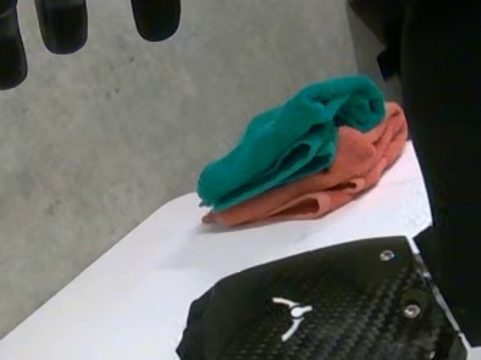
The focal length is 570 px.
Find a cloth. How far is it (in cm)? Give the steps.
Position in the image: (288, 141)
Edge pixels: (201, 195), (378, 91)
Span in pixels = sqrt((378 - 201)^2 + (195 - 91)^2) = 205 px
Real span ≈ 23.4 cm
Distance = focal length * real span / span in pixels = 570 * 23.4 / 205 = 65.1 cm
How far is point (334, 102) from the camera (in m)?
0.59
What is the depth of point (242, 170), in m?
0.65
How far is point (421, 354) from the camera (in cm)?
19.9
